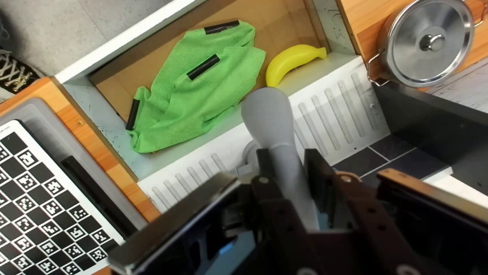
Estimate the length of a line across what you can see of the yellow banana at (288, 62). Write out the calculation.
Physical size ≈ 8.0 cm
Endpoints: (265, 76), (315, 47)
Apparent size = √((315 − 265)² + (76 − 47)²) = 58 px
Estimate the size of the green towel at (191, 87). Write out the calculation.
Physical size ≈ 24.6 cm
Endpoints: (133, 147), (252, 27)
Apparent size = √((252 − 133)² + (147 − 27)²) = 169 px
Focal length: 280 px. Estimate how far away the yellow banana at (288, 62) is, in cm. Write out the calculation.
Depth = focal length × physical size / apparent size = 280 × 8.0 / 58 = 38.6 cm
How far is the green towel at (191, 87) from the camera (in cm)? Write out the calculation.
Depth = focal length × physical size / apparent size = 280 × 24.6 / 169 = 40.8 cm
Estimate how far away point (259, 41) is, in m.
0.408
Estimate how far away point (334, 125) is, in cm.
36.6
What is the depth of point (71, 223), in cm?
33.1
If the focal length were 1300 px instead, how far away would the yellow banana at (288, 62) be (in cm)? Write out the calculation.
Depth = focal length × physical size / apparent size = 1300 × 8.0 / 58 = 179.3 cm
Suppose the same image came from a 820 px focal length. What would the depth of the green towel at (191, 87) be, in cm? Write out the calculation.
Depth = focal length × physical size / apparent size = 820 × 24.6 / 169 = 119.4 cm
